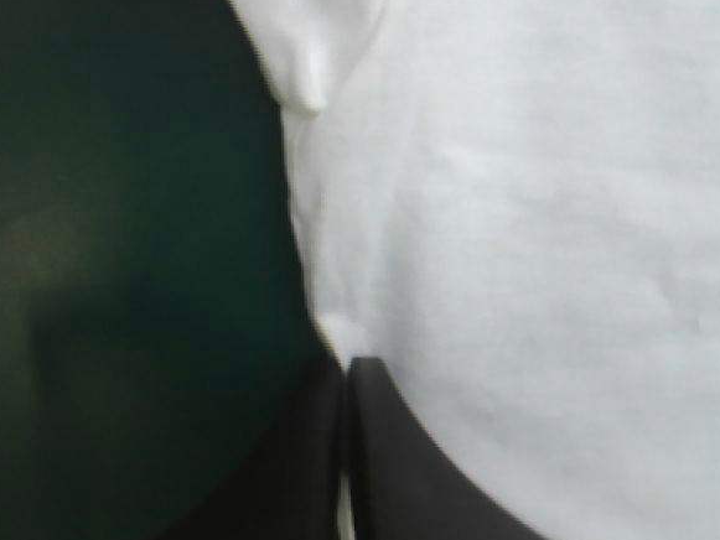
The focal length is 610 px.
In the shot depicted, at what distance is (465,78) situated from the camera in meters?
0.103

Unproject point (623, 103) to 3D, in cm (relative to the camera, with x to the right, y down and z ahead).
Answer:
(4.5, -2.9, 10.7)

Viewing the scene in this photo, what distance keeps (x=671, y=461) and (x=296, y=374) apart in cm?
7.6

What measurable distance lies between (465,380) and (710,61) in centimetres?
7.0

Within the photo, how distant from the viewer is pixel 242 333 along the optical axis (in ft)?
0.363

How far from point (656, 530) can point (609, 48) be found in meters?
0.095

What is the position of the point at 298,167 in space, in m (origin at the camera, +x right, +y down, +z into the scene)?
(-0.011, -0.018, 0.105)

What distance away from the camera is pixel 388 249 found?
0.358 feet

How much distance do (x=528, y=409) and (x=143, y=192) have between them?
0.081 m

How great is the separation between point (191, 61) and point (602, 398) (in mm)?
96

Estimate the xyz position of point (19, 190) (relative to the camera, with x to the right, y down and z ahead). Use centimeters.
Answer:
(-5.6, -1.3, 10.0)

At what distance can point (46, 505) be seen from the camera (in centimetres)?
11.7

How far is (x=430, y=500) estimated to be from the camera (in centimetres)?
7.3

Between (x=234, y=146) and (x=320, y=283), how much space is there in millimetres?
28

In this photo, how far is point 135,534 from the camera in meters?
0.121

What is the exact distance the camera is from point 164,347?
4.27 inches

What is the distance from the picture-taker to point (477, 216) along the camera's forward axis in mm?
108

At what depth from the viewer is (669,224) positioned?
0.366 feet
